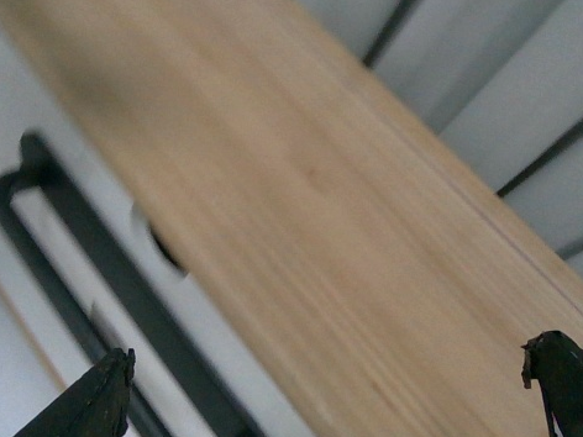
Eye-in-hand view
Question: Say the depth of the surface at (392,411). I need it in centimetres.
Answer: 18.3 centimetres

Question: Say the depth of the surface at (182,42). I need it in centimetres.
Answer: 29.1 centimetres

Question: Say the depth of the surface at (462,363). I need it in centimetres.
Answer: 22.3 centimetres

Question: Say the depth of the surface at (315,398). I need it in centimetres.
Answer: 17.0 centimetres

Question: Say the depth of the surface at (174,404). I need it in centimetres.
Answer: 21.9 centimetres

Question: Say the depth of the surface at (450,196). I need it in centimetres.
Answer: 33.3 centimetres

